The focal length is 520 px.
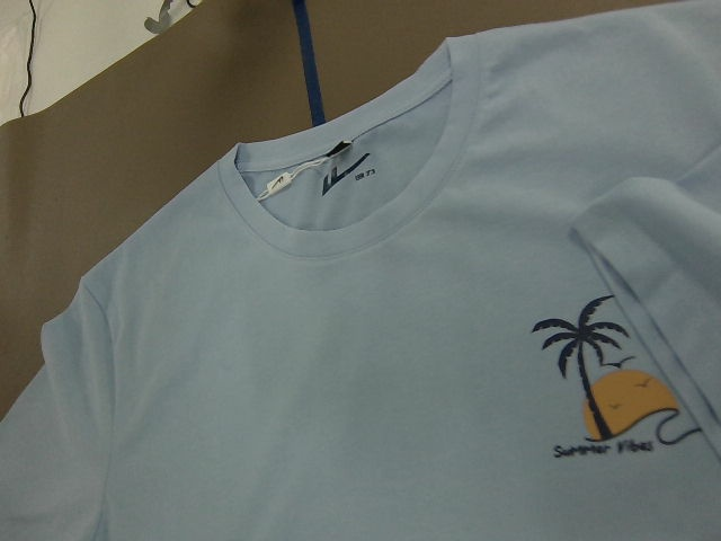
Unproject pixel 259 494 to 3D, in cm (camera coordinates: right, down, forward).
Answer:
(-5.8, 12.9, 29.7)

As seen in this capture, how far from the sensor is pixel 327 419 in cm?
29.1

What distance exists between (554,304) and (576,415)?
0.052 m

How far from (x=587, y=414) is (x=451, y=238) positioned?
0.363 ft

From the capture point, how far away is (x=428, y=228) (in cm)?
29.4

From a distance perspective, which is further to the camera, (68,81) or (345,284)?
(68,81)

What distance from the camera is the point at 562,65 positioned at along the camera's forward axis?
28.4 cm

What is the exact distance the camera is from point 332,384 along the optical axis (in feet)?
0.968

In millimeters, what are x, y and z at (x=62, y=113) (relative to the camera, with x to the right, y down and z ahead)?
(-289, -150, 502)

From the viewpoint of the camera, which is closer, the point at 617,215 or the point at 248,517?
the point at 617,215

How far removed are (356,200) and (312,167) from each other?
43 millimetres

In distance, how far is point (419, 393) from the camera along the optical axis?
271 millimetres

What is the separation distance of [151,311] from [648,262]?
1.037 feet

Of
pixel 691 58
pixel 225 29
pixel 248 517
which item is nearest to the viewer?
pixel 691 58

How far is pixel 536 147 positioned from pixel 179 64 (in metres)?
0.313

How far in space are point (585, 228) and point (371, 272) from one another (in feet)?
0.383

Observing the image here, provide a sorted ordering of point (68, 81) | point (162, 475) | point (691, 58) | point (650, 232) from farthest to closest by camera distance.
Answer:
point (68, 81) → point (162, 475) → point (691, 58) → point (650, 232)

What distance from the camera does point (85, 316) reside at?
0.406 meters

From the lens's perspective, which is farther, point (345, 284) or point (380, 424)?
point (345, 284)

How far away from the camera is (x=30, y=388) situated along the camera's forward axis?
414 millimetres

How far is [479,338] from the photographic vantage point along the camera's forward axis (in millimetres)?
265

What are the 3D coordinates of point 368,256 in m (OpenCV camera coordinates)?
(0.004, -0.007, 0.307)

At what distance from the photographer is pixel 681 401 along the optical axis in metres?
0.219
